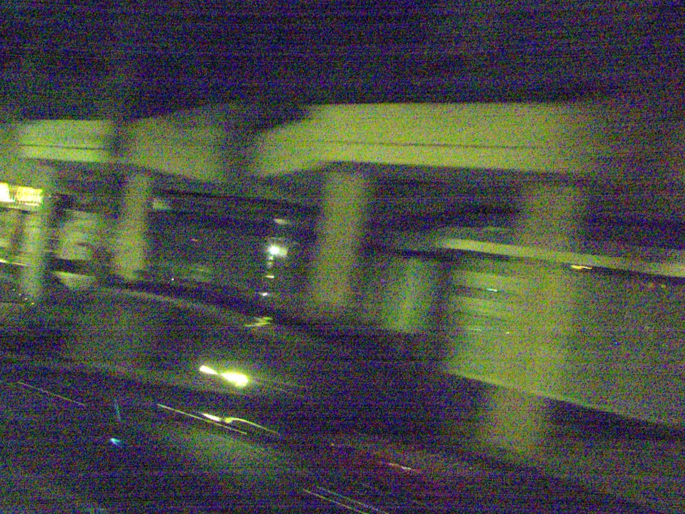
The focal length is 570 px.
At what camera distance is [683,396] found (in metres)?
7.10

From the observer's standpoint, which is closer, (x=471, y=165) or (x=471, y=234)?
(x=471, y=165)

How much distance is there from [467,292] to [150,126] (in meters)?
5.12

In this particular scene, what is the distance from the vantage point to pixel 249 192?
9108mm

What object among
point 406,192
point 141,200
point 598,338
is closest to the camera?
point 598,338

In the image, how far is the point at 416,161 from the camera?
6.14m

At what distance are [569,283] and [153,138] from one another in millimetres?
6063

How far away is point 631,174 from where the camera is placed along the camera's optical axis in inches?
230

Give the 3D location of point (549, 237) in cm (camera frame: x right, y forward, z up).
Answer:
(201, 576, 18)

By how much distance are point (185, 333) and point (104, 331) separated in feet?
1.30

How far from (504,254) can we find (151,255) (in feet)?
28.1

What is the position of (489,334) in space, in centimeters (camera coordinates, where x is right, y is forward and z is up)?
(199, 792, -102)

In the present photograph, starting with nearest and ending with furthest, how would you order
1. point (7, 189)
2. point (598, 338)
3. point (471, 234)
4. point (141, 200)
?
point (598, 338), point (471, 234), point (141, 200), point (7, 189)

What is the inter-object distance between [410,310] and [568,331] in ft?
10.1

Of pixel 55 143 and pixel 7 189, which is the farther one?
pixel 7 189

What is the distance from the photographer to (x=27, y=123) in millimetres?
9134

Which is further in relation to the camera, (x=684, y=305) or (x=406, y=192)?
(x=406, y=192)

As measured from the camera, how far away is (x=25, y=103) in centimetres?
930

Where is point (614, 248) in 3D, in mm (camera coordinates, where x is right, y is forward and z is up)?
(3233, 7105, 89)

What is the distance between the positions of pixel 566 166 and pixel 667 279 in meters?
2.57

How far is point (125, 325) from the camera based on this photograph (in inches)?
105

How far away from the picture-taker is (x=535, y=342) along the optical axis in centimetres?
574

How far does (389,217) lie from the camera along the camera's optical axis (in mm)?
10502
